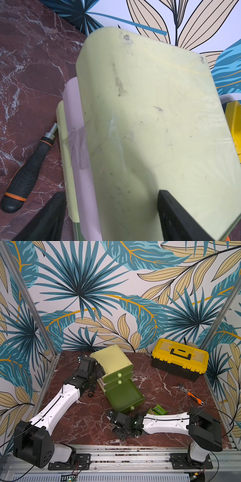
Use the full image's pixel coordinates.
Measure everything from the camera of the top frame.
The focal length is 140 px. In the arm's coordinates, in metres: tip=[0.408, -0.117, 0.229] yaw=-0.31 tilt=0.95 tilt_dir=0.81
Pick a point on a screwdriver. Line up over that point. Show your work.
Screwdriver: at (29, 173)
Spot straight below the gripper: (111, 196)
Gap right in the image: about -0.047 m
Gap up in the image: about 0.014 m
Image right, in the arm's axes = (cos(yaw), sin(yaw)) = (cos(-0.31), sin(-0.31)) = (0.952, -0.305)
Image up, in the arm's axes = (-sin(yaw), cos(yaw)) = (0.305, 0.952)
Move = gap right * image right + gap up * image up = -0.047 * (0.952, -0.305) + 0.014 * (0.305, 0.952) = (-0.040, 0.028) m
Target = tip + move = (0.408, -0.117) + (-0.040, 0.028) = (0.368, -0.089) m
Length of the move = sqrt((-0.040)^2 + 0.028^2) = 0.049 m
Lined up before moving (within 0.02 m)? 0.049 >= 0.02, so no
